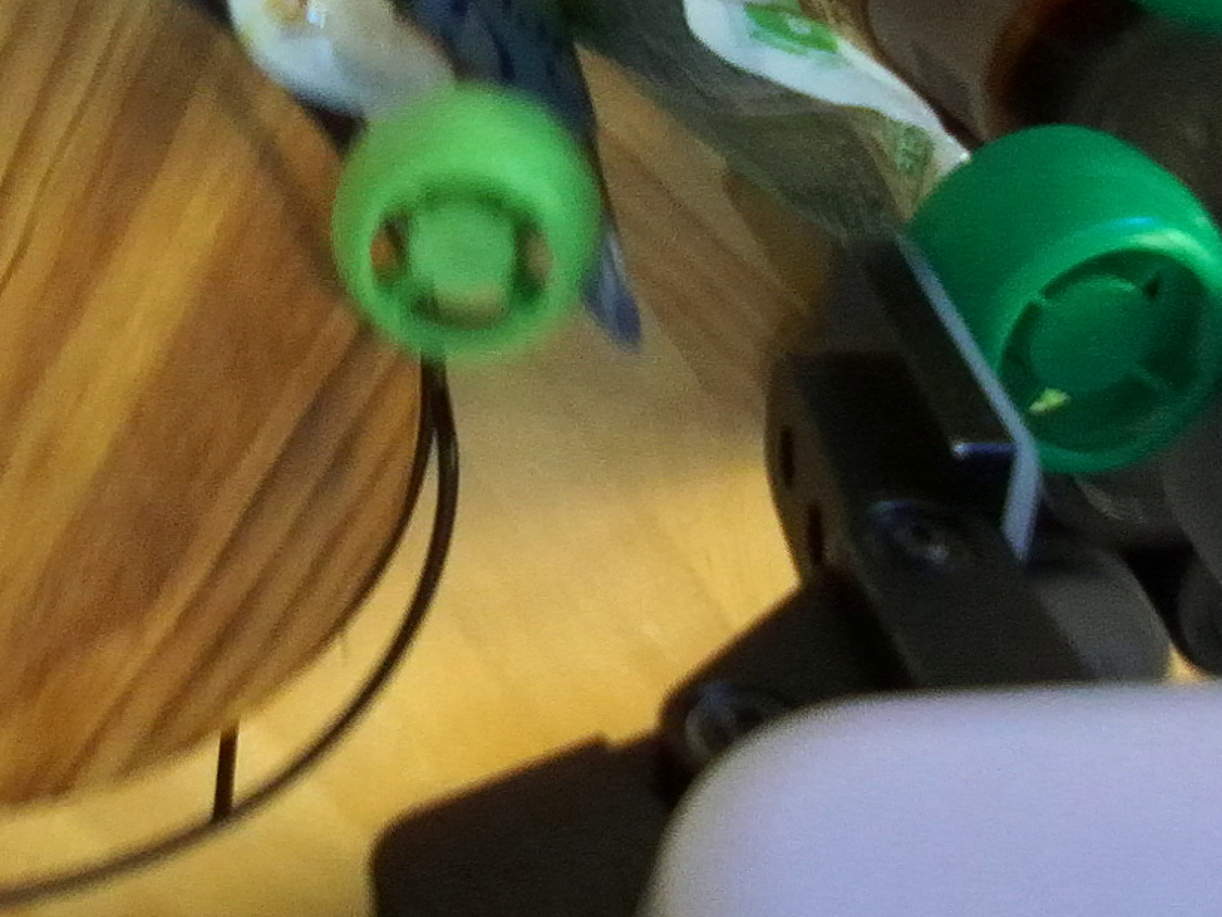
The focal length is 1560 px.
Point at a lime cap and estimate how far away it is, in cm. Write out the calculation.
Location: (1069, 243)
Endpoints: (1003, 135), (1181, 430)
Size in the image = sqrt((1181 - 1003)^2 + (430 - 135)^2) = 345 px
Actual size: about 3.3 cm
Distance from the camera = focal length * actual size / size in the image = 1560 * 3.3 / 345 = 14.9 cm
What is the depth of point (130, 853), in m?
0.406
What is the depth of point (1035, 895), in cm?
7.1
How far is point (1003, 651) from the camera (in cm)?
10.3
